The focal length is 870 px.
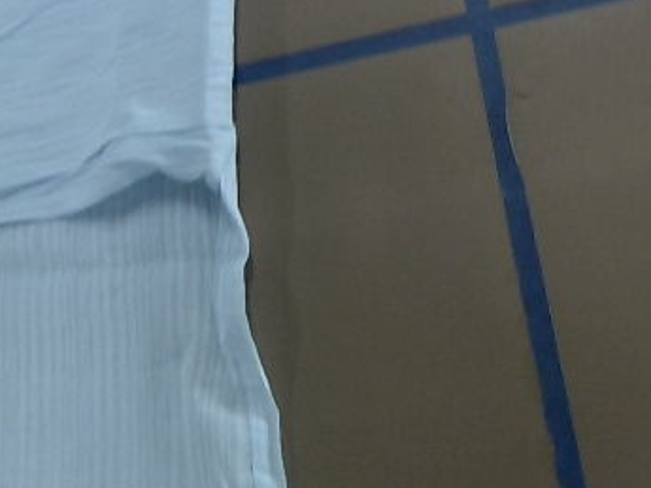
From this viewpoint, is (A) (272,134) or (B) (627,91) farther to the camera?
(A) (272,134)

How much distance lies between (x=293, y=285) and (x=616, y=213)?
13.1cm

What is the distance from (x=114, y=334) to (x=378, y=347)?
0.11 m

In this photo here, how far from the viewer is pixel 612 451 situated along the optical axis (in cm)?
30.8

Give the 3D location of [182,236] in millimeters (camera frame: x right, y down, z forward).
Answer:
(-59, -3, 370)

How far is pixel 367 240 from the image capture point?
1.158 ft

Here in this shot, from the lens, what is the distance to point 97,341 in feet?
1.21

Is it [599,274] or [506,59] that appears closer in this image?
[599,274]

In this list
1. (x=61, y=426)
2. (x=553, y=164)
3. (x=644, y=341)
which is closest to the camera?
(x=644, y=341)

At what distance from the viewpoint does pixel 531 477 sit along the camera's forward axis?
31.3cm

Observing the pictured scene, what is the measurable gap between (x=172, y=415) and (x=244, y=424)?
0.099 feet

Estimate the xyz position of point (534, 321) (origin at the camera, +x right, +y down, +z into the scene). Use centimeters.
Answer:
(8.0, 3.0, 32.7)

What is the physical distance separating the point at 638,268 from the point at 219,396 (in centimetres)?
17.0

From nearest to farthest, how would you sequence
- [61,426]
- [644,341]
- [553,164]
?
[644,341]
[553,164]
[61,426]

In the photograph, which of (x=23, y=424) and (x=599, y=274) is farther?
(x=23, y=424)

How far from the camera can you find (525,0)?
36.2 centimetres

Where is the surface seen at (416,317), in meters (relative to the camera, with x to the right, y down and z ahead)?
(0.035, 0.029, 0.339)

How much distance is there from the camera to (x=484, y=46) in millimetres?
362

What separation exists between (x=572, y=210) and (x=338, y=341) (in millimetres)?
105

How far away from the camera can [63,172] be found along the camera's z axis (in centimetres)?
39.0

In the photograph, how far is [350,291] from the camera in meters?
0.35

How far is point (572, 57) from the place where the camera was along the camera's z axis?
0.35 m
